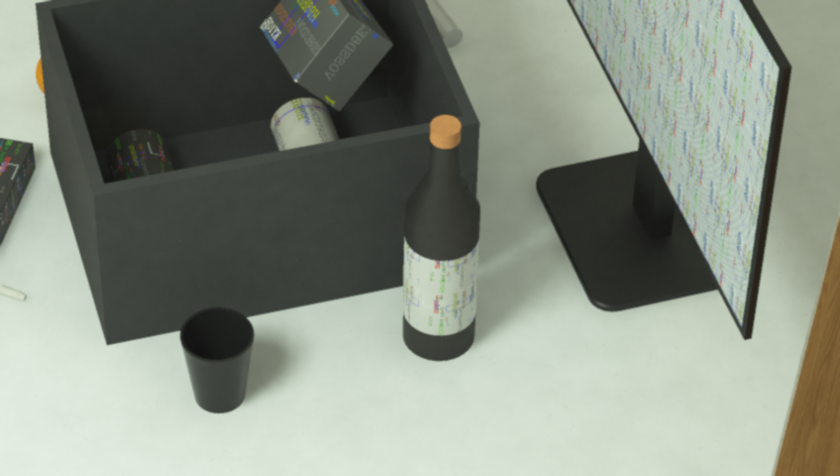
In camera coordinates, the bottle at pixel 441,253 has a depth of 289 centimeters.
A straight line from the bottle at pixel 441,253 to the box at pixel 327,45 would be 26 centimeters long.
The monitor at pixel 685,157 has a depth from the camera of 291 centimeters.
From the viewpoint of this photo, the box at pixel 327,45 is 299 centimeters away.
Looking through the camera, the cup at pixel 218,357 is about 297 centimeters away.
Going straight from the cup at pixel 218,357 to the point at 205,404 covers 5 centimeters.
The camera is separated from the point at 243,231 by 295 centimeters.
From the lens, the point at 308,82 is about 300 centimeters away.
